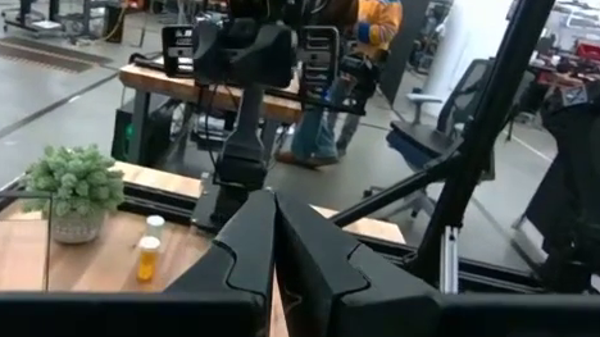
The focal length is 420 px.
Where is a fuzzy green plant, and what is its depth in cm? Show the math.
Location: (73, 174)
Opposite edges: (24, 182), (122, 179)
Apparent size = √((122 - 24)² + (182 - 179)²) = 98 px
Actual size ≈ 13.5 cm
Distance from the camera = focal length × actual size / apparent size = 420 × 13.5 / 98 = 57.9 cm
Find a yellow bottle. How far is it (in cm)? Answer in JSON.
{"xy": [150, 242], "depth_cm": 58.0}
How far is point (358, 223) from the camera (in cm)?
84.5
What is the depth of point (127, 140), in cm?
215.7
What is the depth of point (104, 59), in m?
4.89
